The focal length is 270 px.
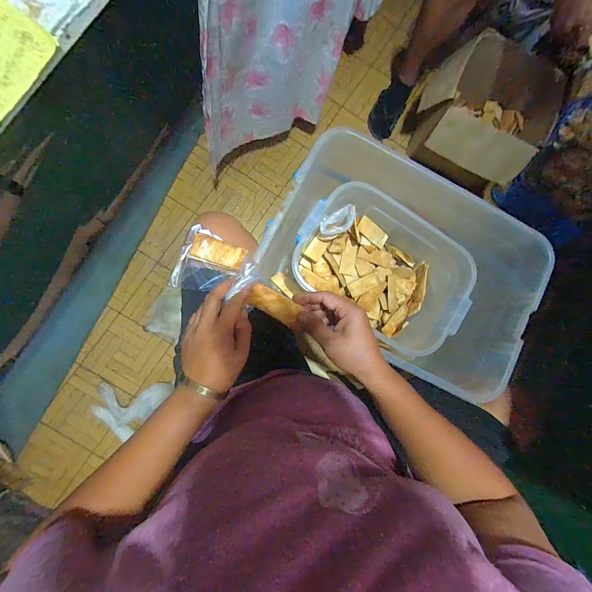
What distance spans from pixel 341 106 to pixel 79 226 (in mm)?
1025

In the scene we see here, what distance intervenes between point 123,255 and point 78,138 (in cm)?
38.3

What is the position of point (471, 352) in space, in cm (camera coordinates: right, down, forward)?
(35.9, 11.4, 54.3)

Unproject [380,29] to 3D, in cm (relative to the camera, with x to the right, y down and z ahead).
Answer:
(33.9, -106.4, 106.2)

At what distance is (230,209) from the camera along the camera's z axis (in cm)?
96.5

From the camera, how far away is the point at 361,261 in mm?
621

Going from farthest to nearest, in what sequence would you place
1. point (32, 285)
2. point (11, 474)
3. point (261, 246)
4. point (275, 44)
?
point (11, 474) > point (32, 285) > point (275, 44) > point (261, 246)

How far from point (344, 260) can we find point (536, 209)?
1220mm

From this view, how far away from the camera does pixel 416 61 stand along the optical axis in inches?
35.11

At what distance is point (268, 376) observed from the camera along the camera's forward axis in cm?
38.5

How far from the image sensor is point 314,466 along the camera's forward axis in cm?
23.8

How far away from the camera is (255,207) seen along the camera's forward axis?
0.976 meters

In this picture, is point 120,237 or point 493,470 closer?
point 493,470

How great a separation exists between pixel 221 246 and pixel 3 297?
0.770 metres

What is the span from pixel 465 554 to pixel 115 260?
116.0cm

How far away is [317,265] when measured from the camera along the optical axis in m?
0.616

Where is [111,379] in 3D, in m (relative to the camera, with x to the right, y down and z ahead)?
(-0.627, 0.284, 0.903)

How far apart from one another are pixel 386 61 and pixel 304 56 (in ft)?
1.841

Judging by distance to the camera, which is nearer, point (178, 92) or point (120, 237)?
point (178, 92)

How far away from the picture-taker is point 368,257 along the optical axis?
2.017 ft

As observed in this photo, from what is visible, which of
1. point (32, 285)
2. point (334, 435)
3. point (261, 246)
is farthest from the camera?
point (32, 285)

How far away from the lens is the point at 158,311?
0.781 meters

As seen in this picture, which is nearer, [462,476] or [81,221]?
[462,476]
